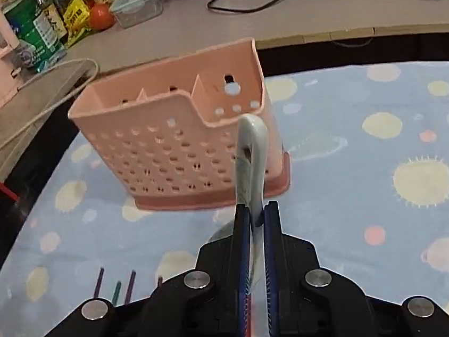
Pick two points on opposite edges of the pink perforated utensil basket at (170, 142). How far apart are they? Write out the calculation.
Physical span ≈ 15.9 cm
Edges: (160, 60), (197, 209)
Apparent span = √((197 − 160)² + (209 − 60)²) = 154 px
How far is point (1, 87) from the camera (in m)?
0.58
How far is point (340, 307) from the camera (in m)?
0.06
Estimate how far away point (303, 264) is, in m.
0.08
